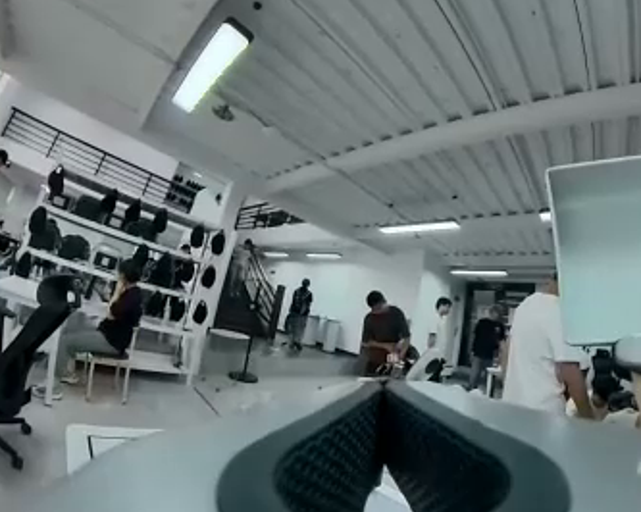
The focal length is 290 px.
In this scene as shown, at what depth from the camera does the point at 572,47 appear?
3.567 feet

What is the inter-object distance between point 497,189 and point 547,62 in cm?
185.2

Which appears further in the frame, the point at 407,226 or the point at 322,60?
the point at 407,226

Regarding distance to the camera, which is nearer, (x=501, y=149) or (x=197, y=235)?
(x=501, y=149)

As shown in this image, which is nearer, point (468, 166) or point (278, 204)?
point (468, 166)

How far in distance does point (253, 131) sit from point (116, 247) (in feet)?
6.351

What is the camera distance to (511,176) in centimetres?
260.2

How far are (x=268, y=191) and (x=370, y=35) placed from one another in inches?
114.92

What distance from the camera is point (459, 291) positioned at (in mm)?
5074

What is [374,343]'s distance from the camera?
2839mm

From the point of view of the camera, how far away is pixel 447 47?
148.7cm

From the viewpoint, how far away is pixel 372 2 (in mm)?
1358

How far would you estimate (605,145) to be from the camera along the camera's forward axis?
1.653 meters

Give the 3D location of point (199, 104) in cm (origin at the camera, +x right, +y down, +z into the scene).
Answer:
(-131.4, -153.7, 280.9)

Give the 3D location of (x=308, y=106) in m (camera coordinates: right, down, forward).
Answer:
(-0.144, -1.357, 2.498)

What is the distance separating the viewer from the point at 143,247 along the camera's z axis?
290.7 centimetres

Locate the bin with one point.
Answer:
[632, 245]

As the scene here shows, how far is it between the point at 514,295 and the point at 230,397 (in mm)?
4947
